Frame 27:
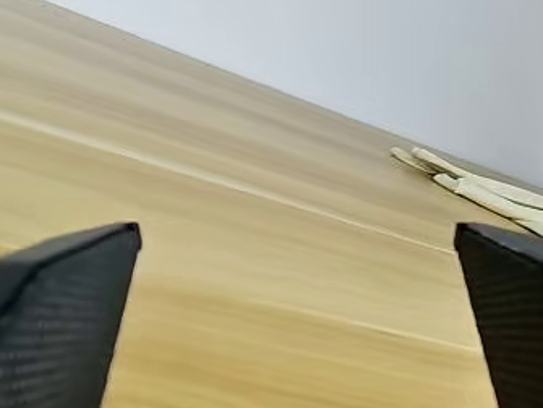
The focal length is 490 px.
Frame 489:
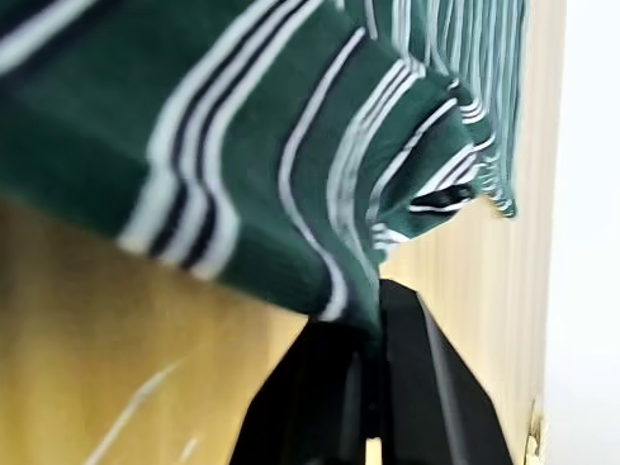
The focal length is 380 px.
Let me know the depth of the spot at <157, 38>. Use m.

I'd estimate 0.077 metres.

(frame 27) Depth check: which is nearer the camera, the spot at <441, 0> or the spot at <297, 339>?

The spot at <297, 339> is in front.

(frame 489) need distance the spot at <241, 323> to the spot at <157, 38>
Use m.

Estimated: 0.065 metres.

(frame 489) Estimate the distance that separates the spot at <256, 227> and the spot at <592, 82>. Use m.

Approximately 0.677 metres.

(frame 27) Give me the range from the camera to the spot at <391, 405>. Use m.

Maybe 0.183 metres.

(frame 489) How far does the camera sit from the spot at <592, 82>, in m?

Around 0.560 metres.

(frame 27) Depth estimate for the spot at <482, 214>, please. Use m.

It's 0.541 metres away.

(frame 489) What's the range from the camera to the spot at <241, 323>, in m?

Looks like 0.099 metres.

